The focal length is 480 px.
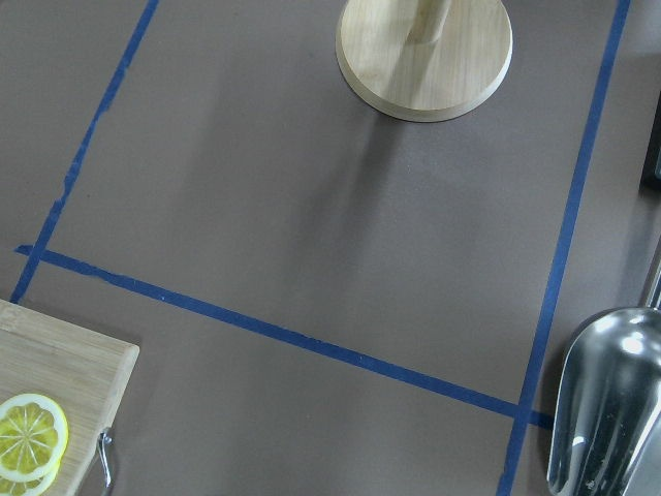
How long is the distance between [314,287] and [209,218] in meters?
0.104

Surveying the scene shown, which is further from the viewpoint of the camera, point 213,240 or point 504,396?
point 213,240

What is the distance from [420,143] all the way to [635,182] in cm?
17.8

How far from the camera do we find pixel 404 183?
393mm

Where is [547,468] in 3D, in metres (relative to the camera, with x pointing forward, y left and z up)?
(0.346, -0.157, -0.162)

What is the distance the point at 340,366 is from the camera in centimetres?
36.5

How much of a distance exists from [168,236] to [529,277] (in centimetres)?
29.0

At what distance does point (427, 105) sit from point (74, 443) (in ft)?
1.223

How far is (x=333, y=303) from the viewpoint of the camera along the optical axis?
0.375 meters

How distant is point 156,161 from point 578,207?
35.0cm

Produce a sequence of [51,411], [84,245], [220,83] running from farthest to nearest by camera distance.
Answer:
[220,83]
[84,245]
[51,411]

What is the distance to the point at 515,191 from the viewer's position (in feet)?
1.280

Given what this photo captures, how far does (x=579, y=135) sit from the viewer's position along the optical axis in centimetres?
39.9

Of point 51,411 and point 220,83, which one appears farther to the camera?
point 220,83

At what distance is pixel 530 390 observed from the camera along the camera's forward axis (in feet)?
1.177

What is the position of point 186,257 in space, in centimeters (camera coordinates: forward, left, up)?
(38.4, 11.7, -0.9)

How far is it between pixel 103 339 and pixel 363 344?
19.6cm

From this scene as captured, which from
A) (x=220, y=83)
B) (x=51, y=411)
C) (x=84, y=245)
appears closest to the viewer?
(x=51, y=411)

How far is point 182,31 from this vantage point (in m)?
0.426

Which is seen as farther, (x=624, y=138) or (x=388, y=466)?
(x=624, y=138)

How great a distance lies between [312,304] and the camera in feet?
1.230

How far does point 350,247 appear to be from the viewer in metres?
0.383

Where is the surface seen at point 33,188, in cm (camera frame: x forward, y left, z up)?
(39.8, 24.9, 4.8)
